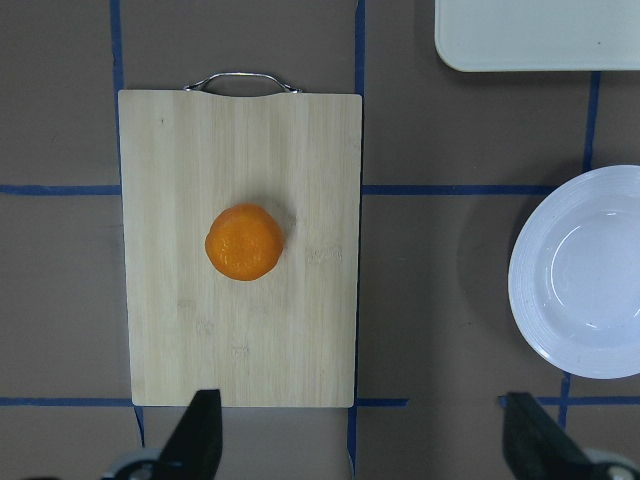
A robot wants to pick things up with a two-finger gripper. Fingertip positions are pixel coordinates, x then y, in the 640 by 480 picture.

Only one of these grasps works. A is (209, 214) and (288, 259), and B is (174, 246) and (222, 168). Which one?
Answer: A

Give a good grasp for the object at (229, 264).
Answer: [[210, 210], [280, 272]]

